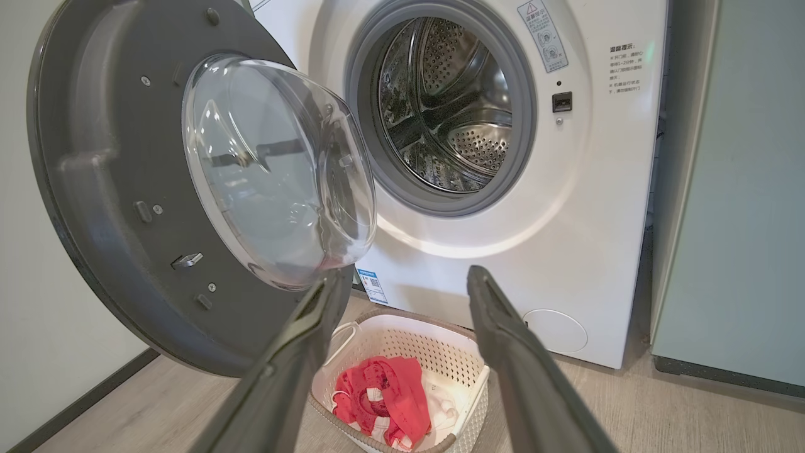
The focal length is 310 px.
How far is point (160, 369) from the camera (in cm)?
87.9
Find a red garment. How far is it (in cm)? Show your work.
Pixel: (392, 375)
Edges: (333, 401), (426, 401)
Size in pixels = 426 - 333 = 93 px
True size ~ 16.0 cm
Distance from the camera = focal length * true size / size in pixels = 310 * 16.0 / 93 = 53.3 cm
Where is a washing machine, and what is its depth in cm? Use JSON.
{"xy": [518, 178], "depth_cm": 45.5}
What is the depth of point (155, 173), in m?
0.22
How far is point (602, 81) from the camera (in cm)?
32.0
